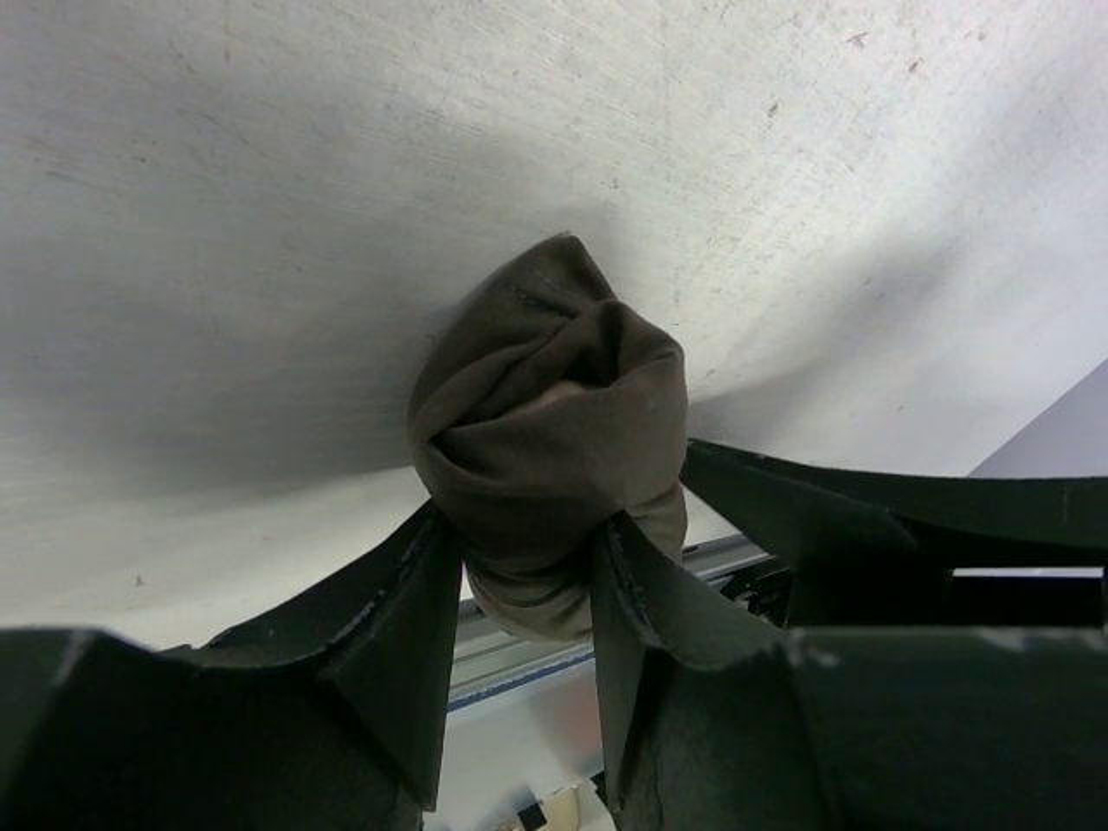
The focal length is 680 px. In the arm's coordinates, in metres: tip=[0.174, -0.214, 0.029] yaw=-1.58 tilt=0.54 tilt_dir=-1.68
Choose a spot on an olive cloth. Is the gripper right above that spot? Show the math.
Olive cloth: pixel (547, 405)
Where the gripper would land: (527, 501)
Error right in the picture: about 0.005 m
Error up in the picture: about 0.034 m
Picture right, in the arm's axes = (cos(yaw), sin(yaw)) = (cos(-1.58), sin(-1.58)) = (-0.009, -1.000)
Picture up, in the arm's axes = (-sin(yaw), cos(yaw)) = (1.000, -0.009)
Move = error right * picture right + error up * picture up = 0.005 * (-0.009, -1.000) + 0.034 * (1.000, -0.009) = (0.034, -0.005) m
New position = tip + move = (0.174, -0.214) + (0.034, -0.005) = (0.208, -0.219) m
Length of the move = sqrt(0.034^2 + (-0.005)^2) = 0.034 m
Lined up (within 0.02 m)? 0.034 >= 0.02, so no
